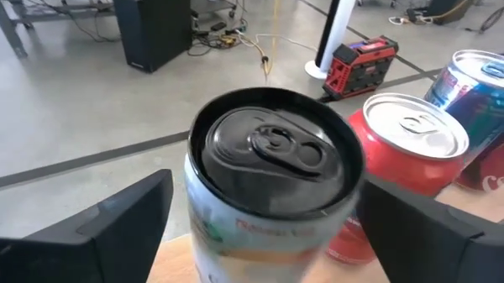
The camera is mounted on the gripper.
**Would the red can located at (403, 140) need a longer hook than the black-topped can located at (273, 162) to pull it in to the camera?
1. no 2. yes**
2

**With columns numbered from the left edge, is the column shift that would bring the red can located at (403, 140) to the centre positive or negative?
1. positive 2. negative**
2

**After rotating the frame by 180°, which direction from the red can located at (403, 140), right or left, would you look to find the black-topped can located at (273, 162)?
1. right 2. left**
1

